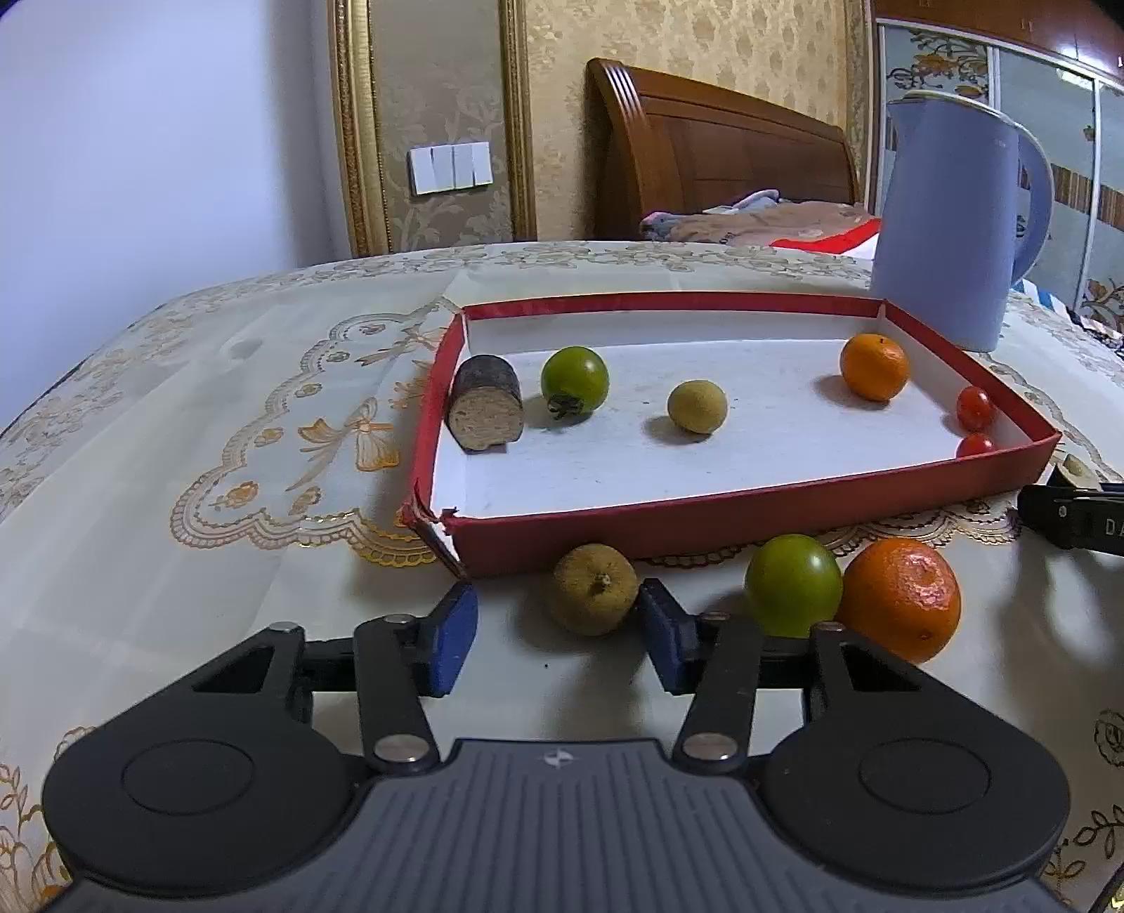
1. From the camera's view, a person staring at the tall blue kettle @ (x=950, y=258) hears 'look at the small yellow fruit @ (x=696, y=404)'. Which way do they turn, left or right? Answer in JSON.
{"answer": "left"}
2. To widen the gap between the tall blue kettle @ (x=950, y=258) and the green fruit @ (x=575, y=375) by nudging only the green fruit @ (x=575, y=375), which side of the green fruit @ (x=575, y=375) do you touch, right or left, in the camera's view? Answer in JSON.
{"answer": "right"}
